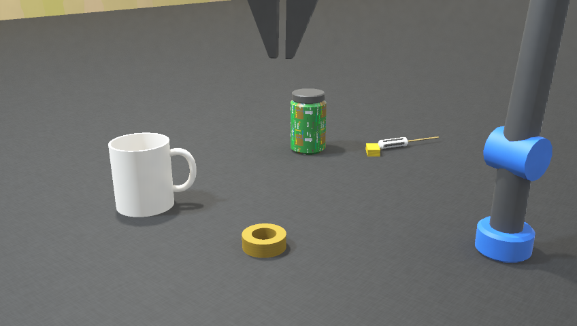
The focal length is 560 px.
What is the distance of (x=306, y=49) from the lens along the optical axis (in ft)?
7.114

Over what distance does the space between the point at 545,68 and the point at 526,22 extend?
5.5 cm

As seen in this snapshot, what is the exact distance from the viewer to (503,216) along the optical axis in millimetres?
673

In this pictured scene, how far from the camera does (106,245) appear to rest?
2.375 feet

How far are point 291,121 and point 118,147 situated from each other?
338mm

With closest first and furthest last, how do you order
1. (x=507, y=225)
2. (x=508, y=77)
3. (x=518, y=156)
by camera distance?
1. (x=518, y=156)
2. (x=507, y=225)
3. (x=508, y=77)

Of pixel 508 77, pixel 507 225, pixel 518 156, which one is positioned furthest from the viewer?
pixel 508 77

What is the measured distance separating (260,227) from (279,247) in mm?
47

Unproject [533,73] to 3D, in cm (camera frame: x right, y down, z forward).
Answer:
(27.1, -10.0, 61.4)

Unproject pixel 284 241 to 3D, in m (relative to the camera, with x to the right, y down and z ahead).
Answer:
(-0.005, 0.100, 0.706)

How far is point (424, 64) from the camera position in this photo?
1.873 metres

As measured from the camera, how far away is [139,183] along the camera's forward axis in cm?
78.4

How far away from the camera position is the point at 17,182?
0.925m

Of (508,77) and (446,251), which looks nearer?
(446,251)

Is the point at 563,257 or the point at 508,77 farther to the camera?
the point at 508,77

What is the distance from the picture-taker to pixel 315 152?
104.0 centimetres

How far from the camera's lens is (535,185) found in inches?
35.67

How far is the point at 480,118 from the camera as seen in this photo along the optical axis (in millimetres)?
1268

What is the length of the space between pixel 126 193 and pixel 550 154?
0.559 metres

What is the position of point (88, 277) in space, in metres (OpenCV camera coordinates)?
(-0.235, 0.135, 0.653)

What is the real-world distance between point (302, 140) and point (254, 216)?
0.879ft

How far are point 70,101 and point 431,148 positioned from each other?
3.011ft

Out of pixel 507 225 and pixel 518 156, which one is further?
pixel 507 225
